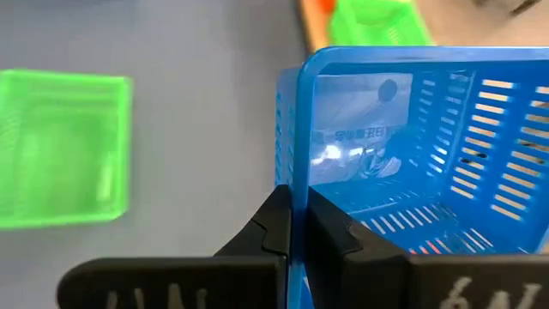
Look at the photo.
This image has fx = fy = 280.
Q: Give the depth of pixel (38, 117) relative to the camera. Roughly is fine. Spell it out.
A: Thirty-one centimetres.
Q: Give the depth of pixel (266, 208) relative to the camera. Roughly is fine. Spell it out.
A: Eight centimetres.
Q: Give the depth of pixel (338, 151) relative to the camera. Roughly is fine. Spell it out.
A: Eighteen centimetres.
Q: Give the depth of pixel (506, 214) relative to the camera. Roughly is fine. Spell it out.
A: Seventeen centimetres.
Q: Give the depth of pixel (364, 107) relative to the camera. Roughly is fine. Spell it out.
A: Eighteen centimetres.
Q: Give the depth of pixel (234, 49) relative to the camera. Roughly is fine. Spell it out.
A: Forty-four centimetres.
Q: What's the distance from my viewpoint to pixel (277, 19)? Roughly is fine. Spell it out.
A: Forty-nine centimetres.
